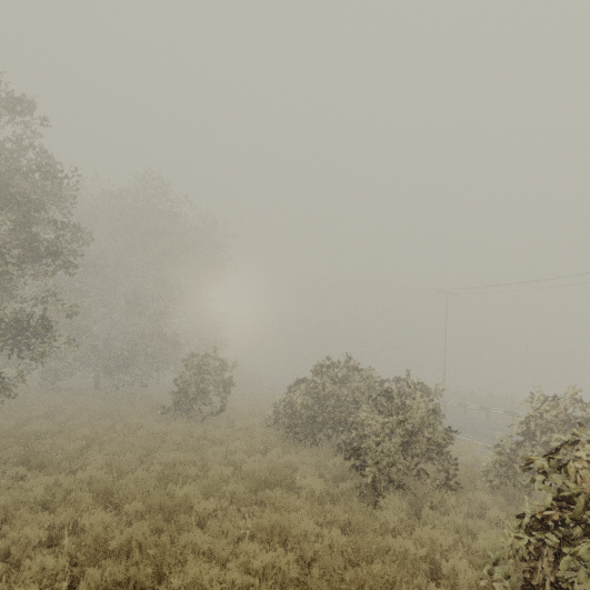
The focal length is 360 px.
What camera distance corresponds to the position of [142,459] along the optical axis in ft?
36.5

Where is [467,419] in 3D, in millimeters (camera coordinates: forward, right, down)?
(23499, 11235, 8137)

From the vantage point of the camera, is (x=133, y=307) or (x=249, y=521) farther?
(x=133, y=307)

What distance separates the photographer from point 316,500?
860 centimetres

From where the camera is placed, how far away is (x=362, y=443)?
916 centimetres

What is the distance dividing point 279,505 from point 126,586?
3.30 meters

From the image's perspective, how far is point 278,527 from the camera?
250 inches

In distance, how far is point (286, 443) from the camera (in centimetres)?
1363

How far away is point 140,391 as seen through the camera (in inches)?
1083

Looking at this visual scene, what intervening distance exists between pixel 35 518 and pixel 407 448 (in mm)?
8176

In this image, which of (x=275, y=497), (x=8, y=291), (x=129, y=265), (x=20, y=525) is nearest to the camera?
(x=20, y=525)

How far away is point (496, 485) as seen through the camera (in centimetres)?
952

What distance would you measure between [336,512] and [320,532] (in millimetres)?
447

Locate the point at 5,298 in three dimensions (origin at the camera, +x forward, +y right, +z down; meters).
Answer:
(12.73, -10.46, 0.13)

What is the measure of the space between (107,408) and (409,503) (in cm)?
1578

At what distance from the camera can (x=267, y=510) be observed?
7398mm

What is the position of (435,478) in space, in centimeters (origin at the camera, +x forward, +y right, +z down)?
(925, 359, 471)

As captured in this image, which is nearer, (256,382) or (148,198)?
(148,198)

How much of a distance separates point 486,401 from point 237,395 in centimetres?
2040

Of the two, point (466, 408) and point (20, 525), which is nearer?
point (20, 525)

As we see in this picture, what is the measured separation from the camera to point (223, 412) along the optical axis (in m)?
19.1

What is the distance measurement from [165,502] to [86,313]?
21848 millimetres

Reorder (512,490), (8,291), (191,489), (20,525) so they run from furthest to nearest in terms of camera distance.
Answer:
(8,291)
(512,490)
(191,489)
(20,525)
